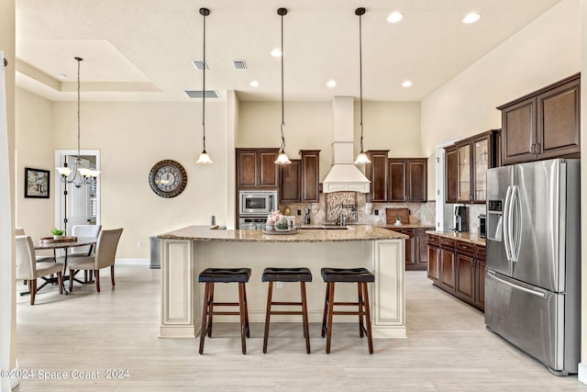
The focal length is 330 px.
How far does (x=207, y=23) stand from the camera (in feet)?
12.3

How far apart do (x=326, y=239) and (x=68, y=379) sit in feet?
7.89

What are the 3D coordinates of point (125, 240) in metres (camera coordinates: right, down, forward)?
(-3.55, 0.93, 6.87)

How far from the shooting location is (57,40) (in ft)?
15.0

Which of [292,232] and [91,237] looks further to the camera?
[91,237]

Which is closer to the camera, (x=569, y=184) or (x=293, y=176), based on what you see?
(x=569, y=184)

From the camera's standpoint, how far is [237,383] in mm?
2510

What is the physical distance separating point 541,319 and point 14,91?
182 inches

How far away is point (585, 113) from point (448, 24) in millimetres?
1960

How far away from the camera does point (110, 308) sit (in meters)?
4.22

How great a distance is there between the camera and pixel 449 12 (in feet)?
11.7

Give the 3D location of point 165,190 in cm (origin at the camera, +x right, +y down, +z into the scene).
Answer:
(-270, -12, 688)

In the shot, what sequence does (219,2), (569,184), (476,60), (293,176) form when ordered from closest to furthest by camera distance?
(569,184), (219,2), (476,60), (293,176)

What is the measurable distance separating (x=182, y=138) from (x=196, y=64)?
2263 millimetres

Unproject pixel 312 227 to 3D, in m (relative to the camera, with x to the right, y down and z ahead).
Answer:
(0.36, 0.59, 6.20)

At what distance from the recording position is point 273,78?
5.53m

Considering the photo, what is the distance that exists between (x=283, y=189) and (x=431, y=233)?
2.86m

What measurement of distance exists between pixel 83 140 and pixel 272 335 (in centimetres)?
604

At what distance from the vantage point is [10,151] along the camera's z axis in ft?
8.28

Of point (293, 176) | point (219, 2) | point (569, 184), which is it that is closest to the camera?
point (569, 184)

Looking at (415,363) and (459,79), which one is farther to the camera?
(459,79)

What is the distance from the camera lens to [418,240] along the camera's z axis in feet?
20.8

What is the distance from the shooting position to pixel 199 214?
22.5ft
